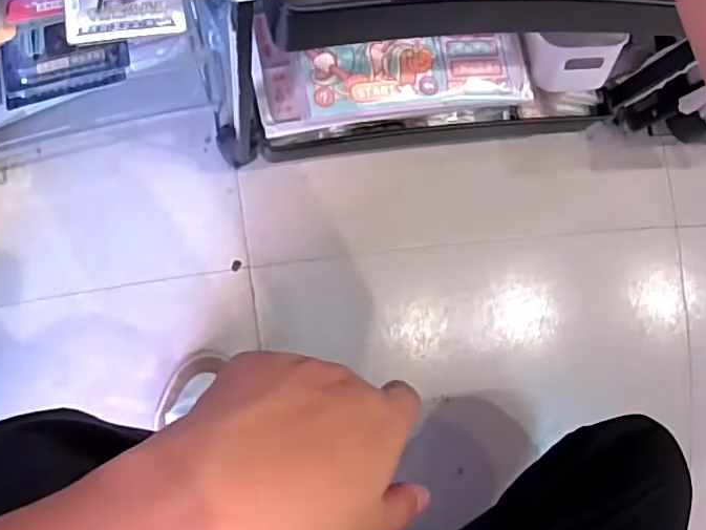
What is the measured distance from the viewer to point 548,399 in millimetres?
814

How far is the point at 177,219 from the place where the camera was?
747 mm

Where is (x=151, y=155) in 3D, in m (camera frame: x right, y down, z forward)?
(-0.239, -0.138, 0.752)

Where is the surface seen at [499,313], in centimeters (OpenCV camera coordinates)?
(18.6, 5.8, 80.7)

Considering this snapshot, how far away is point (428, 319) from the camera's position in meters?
0.782

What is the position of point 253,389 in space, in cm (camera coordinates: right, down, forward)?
(-3.7, 4.7, 23.8)

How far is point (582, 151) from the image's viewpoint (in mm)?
835

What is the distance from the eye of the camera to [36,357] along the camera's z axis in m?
0.716

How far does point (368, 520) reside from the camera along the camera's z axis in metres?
0.229

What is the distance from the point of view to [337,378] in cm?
26.6

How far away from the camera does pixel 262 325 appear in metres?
0.754

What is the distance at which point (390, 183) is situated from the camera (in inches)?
31.07
